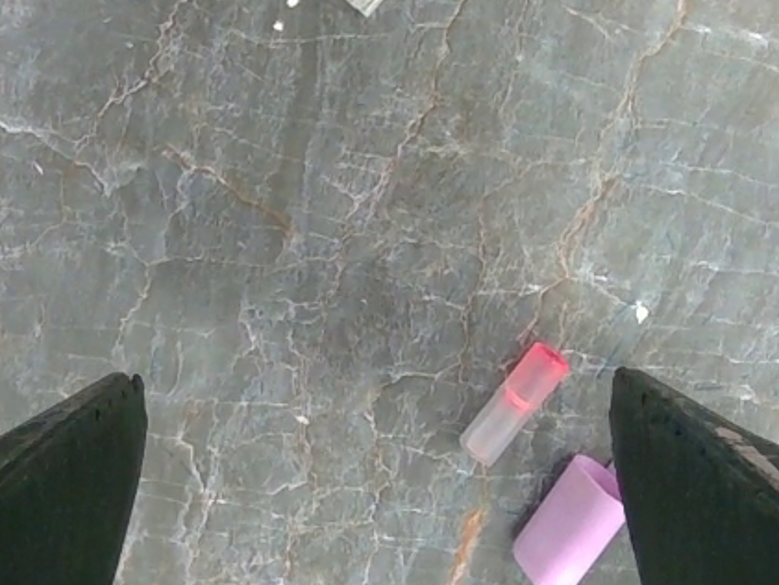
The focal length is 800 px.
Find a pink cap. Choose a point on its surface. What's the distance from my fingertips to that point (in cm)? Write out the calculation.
Where the fingertips would meet: pixel (373, 387), depth: about 14.9 cm
Pink cap: pixel (576, 524), depth: about 23.8 cm
Forward = object depth - fingertip depth = 23.8 - 14.9 = 8.9 cm
Right of the fingertips: about 5.9 cm
Down from the fingertips: about 5.2 cm
Straight-line distance = sqrt(forward^2 + right^2 + down^2) = sqrt(8.9^2 + 5.9^2 + 5.2^2) = 11.9 cm
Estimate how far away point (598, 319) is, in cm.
23.7
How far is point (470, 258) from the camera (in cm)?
23.1
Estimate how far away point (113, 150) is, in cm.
22.3
